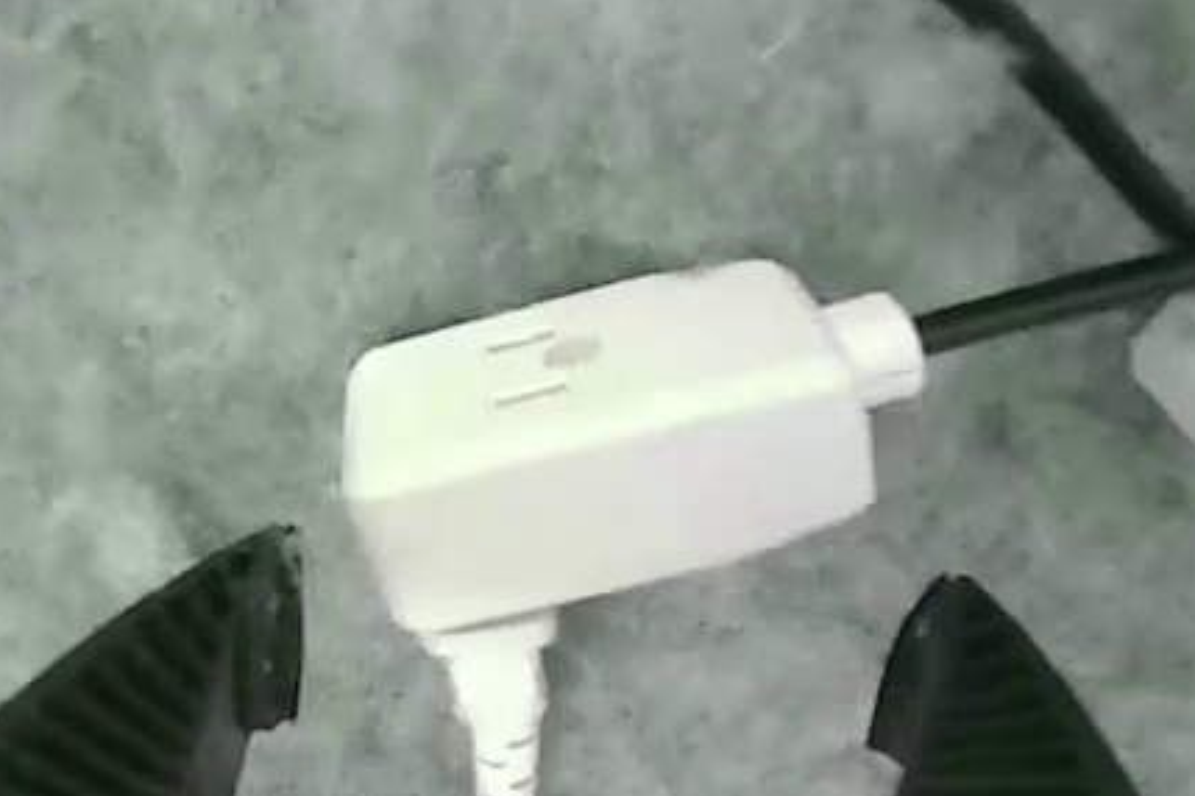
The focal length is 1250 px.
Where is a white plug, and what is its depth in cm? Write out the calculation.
Location: (600, 441)
Endpoints: (402, 622), (790, 275)
Span in the image = sqrt((790 - 402)^2 + (622 - 275)^2) = 521 px
Real span: about 5.2 cm
Depth = focal length * real span / span in the image = 1250 * 5.2 / 521 = 12.5 cm
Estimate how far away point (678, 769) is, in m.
0.168
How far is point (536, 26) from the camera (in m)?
0.129
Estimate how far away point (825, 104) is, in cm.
13.2
